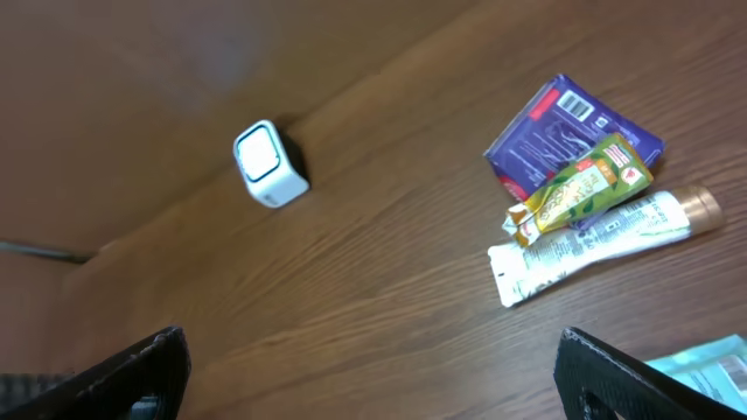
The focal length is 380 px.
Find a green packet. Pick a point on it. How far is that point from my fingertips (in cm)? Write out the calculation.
Where the fingertips would meet: at (369, 347), depth: about 9.5 cm
Green packet: at (608, 175), depth: about 34.7 cm
Forward = object depth - fingertip depth = 34.7 - 9.5 = 25.2 cm
Right of the fingertips: about 22.0 cm
Down from the fingertips: about -6.5 cm
Total distance = sqrt(forward^2 + right^2 + down^2) = sqrt(25.2^2 + 22.0^2 + (-6.5)^2) = 34.1 cm
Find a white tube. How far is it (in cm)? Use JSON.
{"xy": [668, 216], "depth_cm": 34.4}
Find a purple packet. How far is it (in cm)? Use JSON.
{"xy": [564, 121], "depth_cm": 39.5}
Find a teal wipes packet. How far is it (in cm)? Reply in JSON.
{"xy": [706, 366], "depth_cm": 30.8}
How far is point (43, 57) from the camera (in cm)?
53.3
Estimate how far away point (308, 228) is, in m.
0.624
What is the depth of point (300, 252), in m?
0.616
